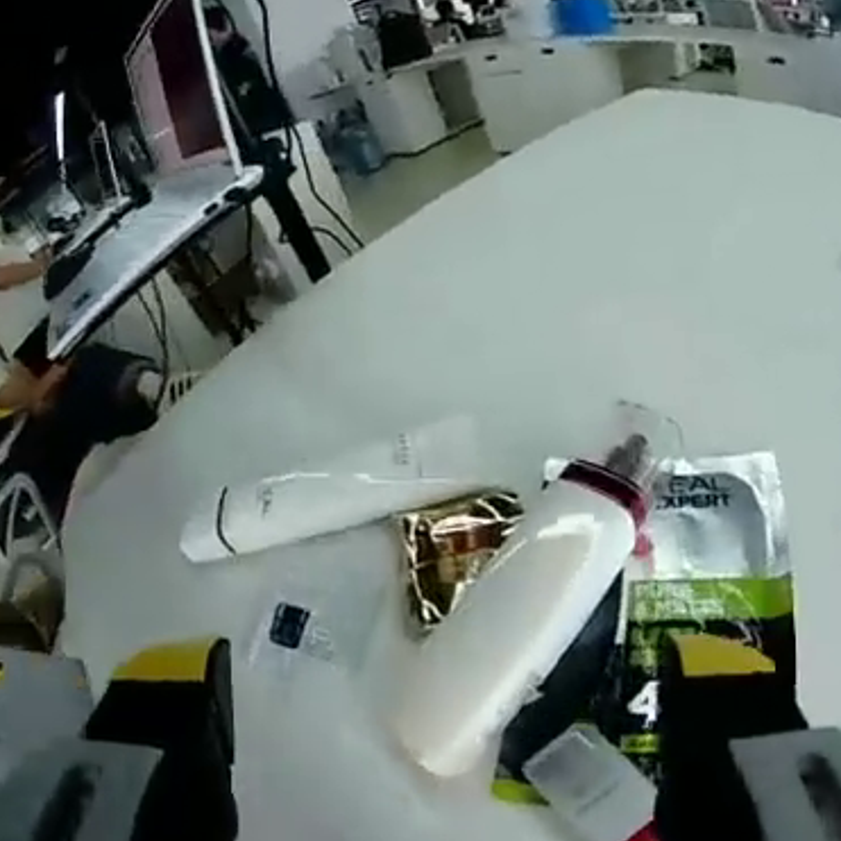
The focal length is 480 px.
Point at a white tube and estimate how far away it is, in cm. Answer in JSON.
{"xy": [427, 465], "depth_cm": 24.5}
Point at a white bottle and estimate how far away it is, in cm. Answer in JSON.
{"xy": [481, 667], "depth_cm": 14.4}
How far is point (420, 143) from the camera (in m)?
3.062
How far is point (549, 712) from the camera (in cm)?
15.7
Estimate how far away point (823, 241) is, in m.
0.280
